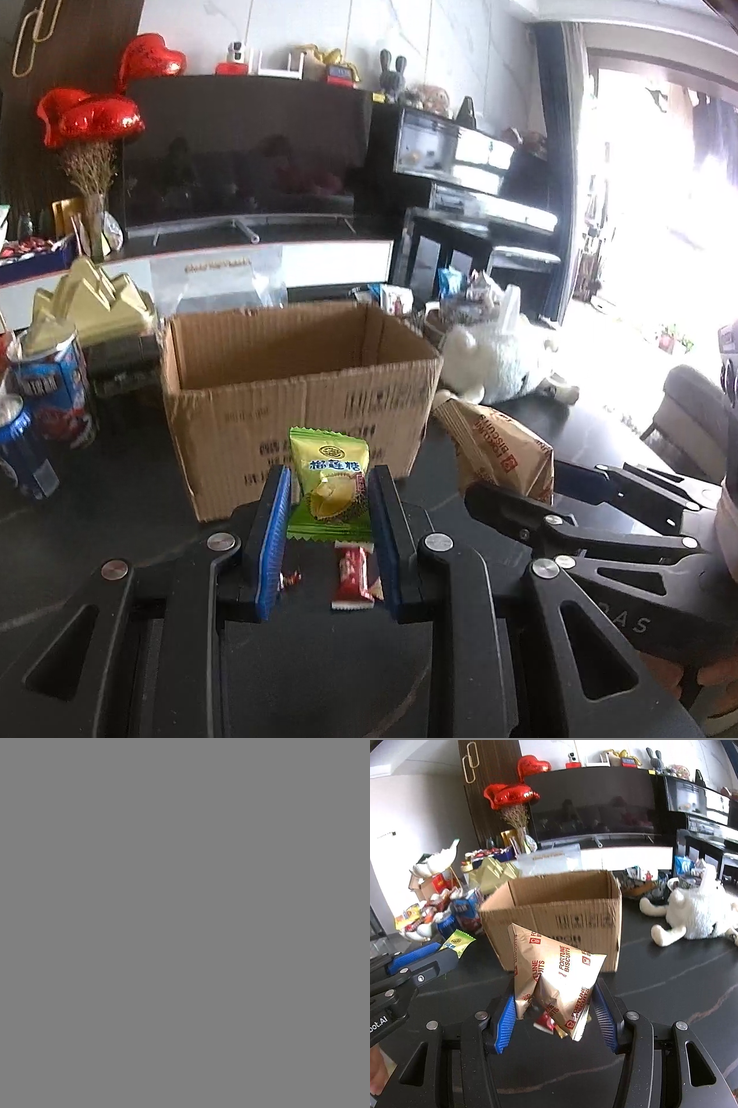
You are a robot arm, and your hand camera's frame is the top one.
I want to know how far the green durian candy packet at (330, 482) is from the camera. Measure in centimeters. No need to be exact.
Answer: 12cm.
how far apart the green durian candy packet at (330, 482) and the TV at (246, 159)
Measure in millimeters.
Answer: 1693mm.
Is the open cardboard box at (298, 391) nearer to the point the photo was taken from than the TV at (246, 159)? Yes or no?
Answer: Yes.
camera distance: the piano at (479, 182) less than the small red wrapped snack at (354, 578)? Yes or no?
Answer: No.
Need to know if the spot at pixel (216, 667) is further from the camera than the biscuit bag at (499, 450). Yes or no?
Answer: No.
